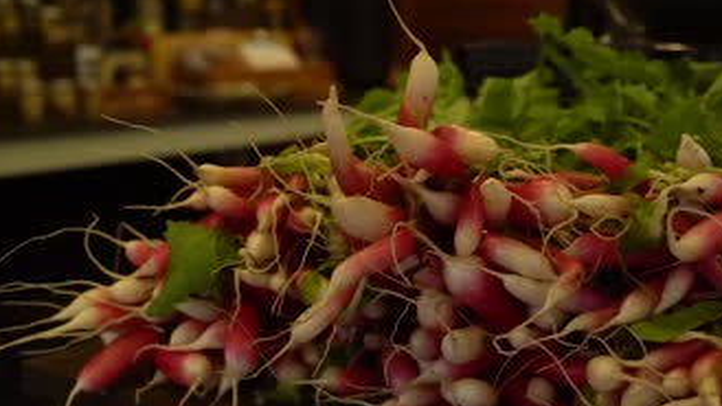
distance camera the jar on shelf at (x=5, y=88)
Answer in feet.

About 9.4 ft

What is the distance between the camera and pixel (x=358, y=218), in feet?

About 3.9 ft

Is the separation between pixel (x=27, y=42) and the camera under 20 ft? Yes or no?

Yes

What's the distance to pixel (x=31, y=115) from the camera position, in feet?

About 9.4 ft

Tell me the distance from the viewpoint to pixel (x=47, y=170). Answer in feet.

About 9.3 ft

